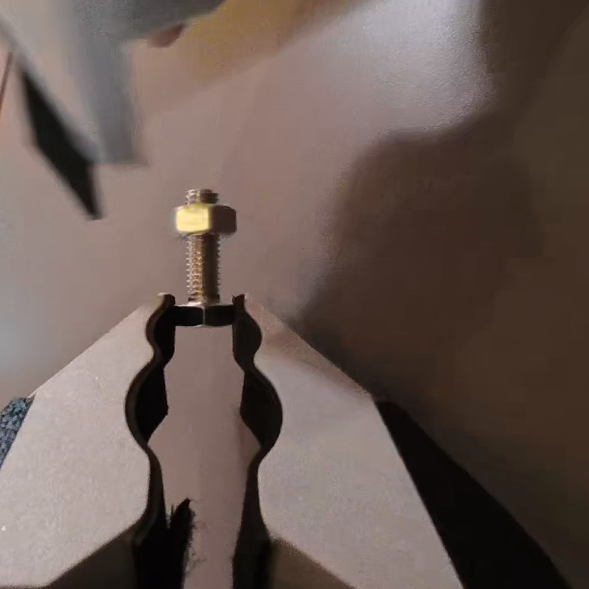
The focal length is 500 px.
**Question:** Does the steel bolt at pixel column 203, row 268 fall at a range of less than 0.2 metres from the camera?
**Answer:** Yes.

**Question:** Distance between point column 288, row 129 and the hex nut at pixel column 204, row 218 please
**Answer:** Roughly 0.055 metres.

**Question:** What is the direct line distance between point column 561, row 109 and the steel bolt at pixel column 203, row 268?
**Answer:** Roughly 0.084 metres.

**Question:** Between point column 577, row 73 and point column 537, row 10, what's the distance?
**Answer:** Roughly 0.021 metres.

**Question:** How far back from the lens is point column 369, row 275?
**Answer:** Roughly 0.136 metres.

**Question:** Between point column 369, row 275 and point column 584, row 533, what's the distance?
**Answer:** Roughly 0.070 metres.

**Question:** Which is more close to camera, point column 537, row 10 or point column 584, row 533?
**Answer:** Point column 584, row 533.

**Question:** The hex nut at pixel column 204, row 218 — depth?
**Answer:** Roughly 0.134 metres.

